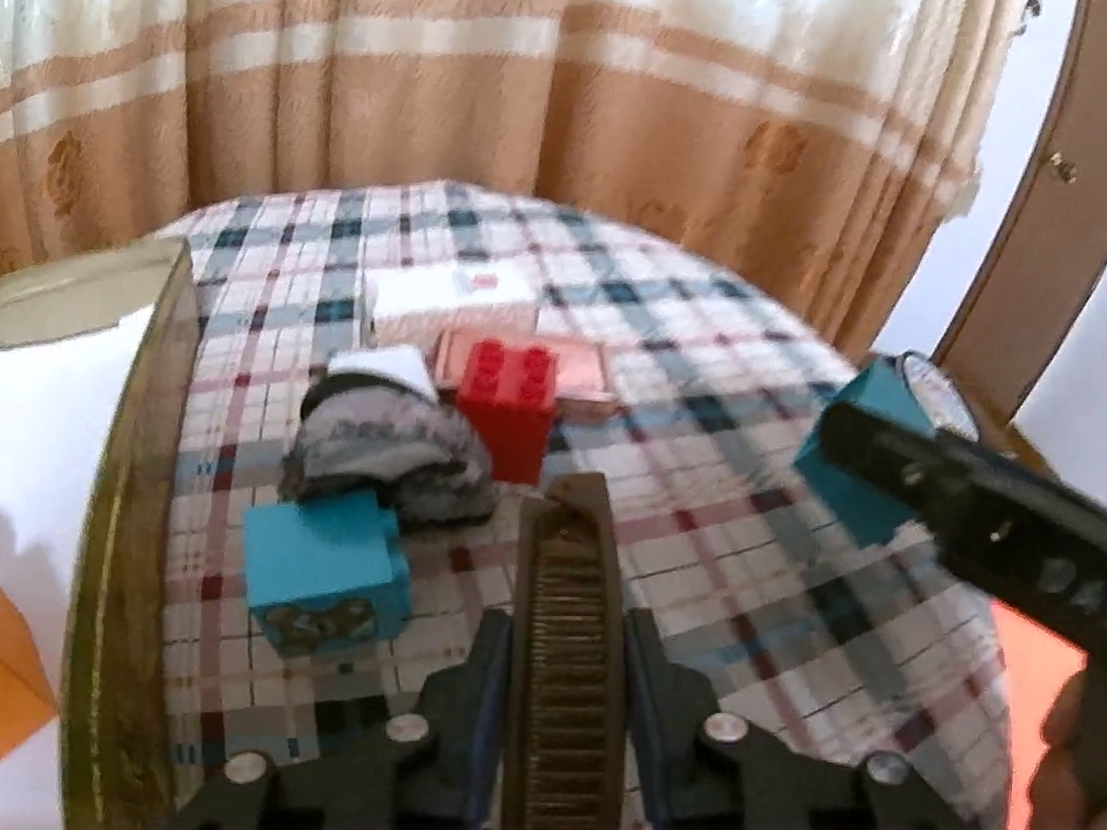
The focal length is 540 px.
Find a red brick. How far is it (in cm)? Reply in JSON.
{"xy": [514, 409], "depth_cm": 16.9}
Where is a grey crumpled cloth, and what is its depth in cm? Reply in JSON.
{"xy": [389, 453], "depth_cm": 13.0}
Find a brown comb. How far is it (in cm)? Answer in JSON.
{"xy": [567, 664], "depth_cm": 10.9}
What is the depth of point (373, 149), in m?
0.364
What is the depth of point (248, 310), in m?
0.239
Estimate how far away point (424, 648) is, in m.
0.146
